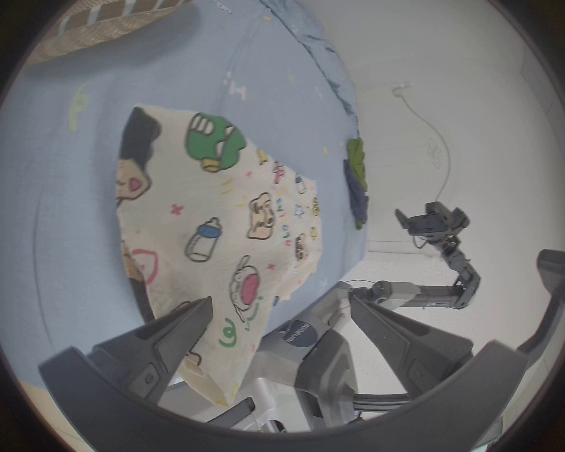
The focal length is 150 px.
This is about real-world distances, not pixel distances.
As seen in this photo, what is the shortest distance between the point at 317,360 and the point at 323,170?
434 mm

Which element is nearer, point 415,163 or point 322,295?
point 322,295

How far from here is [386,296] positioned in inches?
15.67

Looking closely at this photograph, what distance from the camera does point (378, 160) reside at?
3.109 feet

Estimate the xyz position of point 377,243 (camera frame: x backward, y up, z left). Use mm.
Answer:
(-951, -119, -661)

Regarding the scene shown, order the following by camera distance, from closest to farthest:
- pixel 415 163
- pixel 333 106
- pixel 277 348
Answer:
pixel 277 348 → pixel 333 106 → pixel 415 163

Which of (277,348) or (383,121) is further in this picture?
(383,121)

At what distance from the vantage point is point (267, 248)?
16.1cm

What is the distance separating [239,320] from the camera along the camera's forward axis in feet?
0.39

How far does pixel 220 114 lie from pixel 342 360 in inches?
17.64

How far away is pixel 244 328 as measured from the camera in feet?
0.40

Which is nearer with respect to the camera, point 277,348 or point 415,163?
point 277,348

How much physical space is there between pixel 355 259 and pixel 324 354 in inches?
23.61

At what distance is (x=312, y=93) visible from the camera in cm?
37.8

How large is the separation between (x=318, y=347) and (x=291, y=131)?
0.42 meters

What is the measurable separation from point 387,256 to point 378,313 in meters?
1.08

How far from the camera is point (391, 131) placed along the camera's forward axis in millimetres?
875

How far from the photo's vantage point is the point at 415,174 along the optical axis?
2.608ft

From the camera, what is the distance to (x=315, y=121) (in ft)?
1.25

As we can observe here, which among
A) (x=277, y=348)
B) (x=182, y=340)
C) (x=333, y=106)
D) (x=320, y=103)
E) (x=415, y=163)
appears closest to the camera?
(x=182, y=340)

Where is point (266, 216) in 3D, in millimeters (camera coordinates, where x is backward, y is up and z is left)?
(-162, 11, 17)

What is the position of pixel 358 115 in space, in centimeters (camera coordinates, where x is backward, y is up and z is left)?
(-102.8, 93.4, -64.0)

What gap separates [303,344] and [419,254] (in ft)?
3.31
